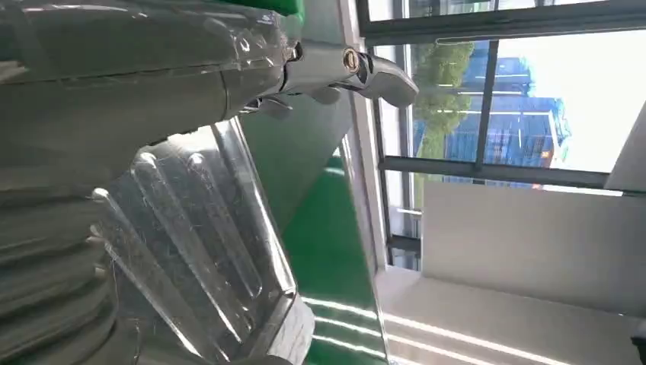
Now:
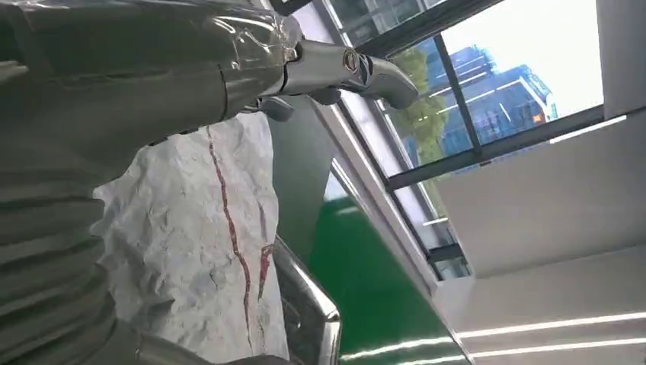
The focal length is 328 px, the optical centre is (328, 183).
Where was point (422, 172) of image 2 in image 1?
[417, 164]
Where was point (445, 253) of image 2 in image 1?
[405, 243]
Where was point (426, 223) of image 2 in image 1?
[400, 209]
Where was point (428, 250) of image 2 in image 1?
[391, 235]
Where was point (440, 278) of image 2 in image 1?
[391, 262]
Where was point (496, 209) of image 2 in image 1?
[467, 225]
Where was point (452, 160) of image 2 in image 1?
[449, 165]
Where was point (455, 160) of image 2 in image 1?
[453, 166]
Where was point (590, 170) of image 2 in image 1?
[565, 227]
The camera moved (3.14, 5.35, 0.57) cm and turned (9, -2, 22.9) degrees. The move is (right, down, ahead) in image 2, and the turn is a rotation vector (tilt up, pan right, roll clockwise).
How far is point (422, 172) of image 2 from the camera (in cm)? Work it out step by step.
Same point in image 1: (417, 164)
Lens distortion: small
With the camera's turn undone = (417, 164) rotated by (-9, 2, -22.9) degrees = (424, 179)
Parallax in y = 179 − 172 = 7 px, too small to triangulate
Depth ≈ 290.1 cm
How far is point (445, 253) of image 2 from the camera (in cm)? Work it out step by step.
Same point in image 1: (405, 243)
Lens distortion: small
With the camera's turn undone = (405, 243) rotated by (-9, 2, -22.9) degrees = (448, 258)
Parallax in y = 258 − 253 = 5 px, too small to triangulate
Depth ≈ 339.9 cm
